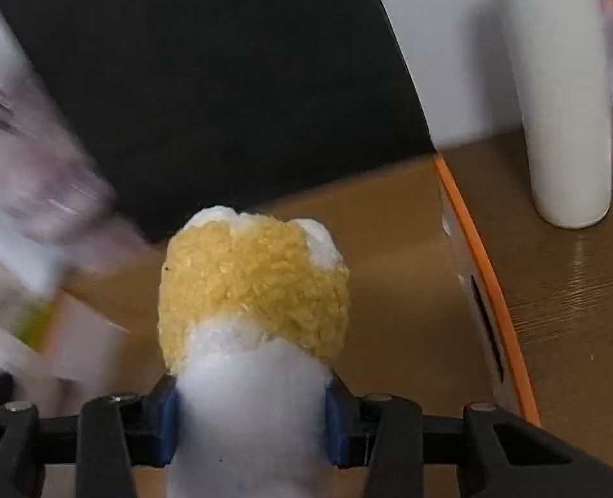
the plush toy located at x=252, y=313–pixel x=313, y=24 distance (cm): 20.4
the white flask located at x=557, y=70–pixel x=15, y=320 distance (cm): 49.4
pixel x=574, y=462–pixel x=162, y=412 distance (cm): 8.3
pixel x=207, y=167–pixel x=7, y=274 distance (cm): 23.4
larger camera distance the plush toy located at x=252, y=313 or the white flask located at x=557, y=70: white flask
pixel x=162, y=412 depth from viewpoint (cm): 9.7
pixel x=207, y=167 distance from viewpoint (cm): 34.7
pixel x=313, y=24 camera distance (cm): 26.0
